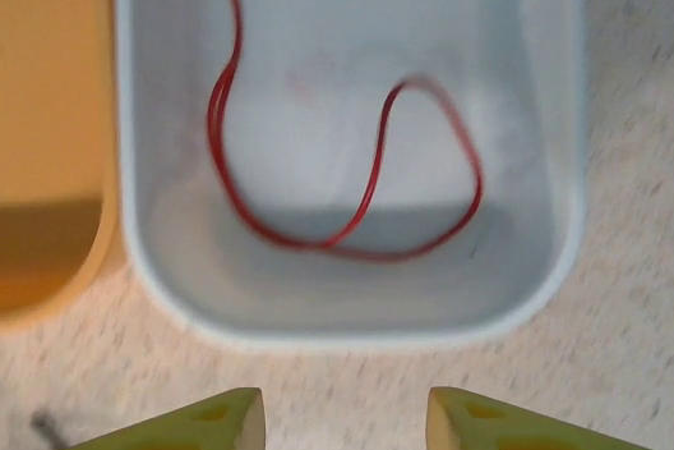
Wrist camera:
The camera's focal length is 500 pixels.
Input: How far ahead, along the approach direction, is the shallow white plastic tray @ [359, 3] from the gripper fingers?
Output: 19.0 centimetres from the fingertips.
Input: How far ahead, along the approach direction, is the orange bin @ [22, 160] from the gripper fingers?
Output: 16.1 centimetres from the fingertips.
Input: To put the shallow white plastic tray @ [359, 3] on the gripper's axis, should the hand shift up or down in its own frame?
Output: You'd move up.
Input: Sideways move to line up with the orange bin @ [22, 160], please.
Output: Roughly 15.5 centimetres to the left.
